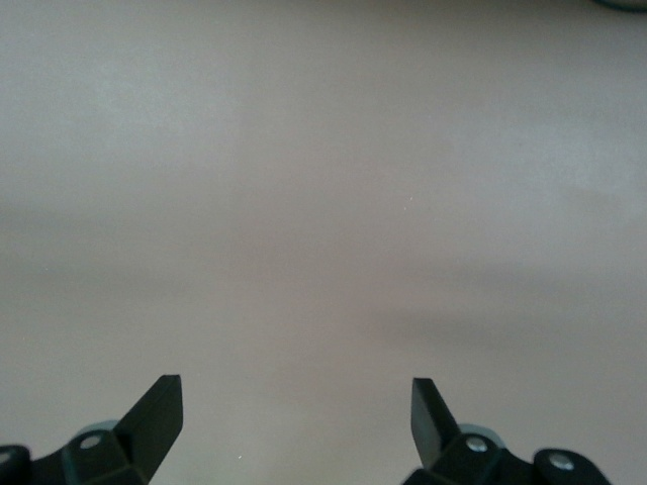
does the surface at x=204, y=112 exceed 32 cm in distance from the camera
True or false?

True

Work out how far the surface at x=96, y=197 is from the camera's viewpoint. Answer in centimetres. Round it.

55 cm

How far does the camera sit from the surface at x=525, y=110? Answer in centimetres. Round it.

53 cm

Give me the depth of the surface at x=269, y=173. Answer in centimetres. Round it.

54 cm

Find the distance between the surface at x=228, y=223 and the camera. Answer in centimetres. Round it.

55 cm

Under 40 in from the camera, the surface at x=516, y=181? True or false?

True

